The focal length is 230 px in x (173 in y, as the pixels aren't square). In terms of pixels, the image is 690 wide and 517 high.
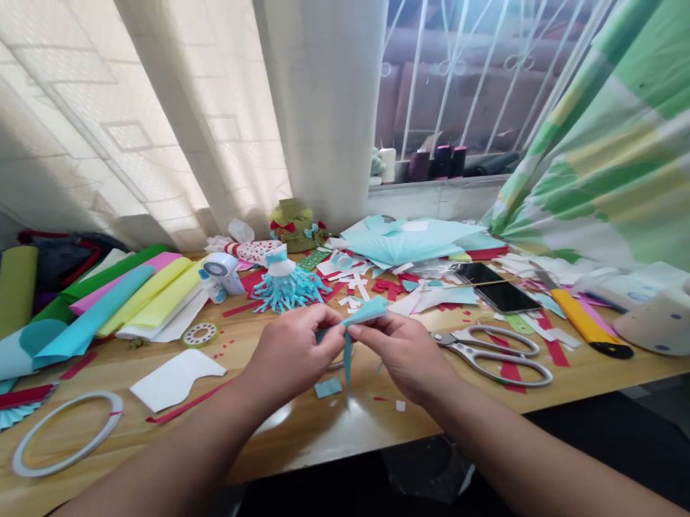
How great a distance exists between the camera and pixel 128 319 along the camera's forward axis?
0.373 meters

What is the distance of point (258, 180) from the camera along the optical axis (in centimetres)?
52.7

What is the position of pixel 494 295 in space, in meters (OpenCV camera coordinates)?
(0.495, 0.163, 0.800)

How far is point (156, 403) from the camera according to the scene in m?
0.266

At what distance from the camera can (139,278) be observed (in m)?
0.449

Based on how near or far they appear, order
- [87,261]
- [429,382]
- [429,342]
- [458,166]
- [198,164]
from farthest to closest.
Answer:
[458,166]
[87,261]
[198,164]
[429,342]
[429,382]

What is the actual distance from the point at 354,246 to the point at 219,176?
0.376 metres

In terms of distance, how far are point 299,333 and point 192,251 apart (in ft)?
2.000

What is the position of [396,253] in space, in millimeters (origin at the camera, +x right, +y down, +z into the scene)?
(115, -17, 532)

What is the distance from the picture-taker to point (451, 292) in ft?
1.444

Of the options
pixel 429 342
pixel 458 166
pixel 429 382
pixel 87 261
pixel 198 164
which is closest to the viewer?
pixel 429 382

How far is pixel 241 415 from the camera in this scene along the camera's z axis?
16.4 centimetres

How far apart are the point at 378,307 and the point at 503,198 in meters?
0.566

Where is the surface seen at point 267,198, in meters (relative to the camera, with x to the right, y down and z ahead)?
(-0.204, -0.207, 0.569)

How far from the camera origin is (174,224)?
53.2cm

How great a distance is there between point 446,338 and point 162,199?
26.70 inches

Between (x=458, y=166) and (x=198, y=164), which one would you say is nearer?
(x=198, y=164)

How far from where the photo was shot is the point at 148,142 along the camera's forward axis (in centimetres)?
41.5

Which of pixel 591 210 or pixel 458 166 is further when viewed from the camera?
pixel 458 166

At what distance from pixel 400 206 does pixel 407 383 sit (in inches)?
25.49

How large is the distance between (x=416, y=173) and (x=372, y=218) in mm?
205

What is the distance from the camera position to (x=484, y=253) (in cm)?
60.7
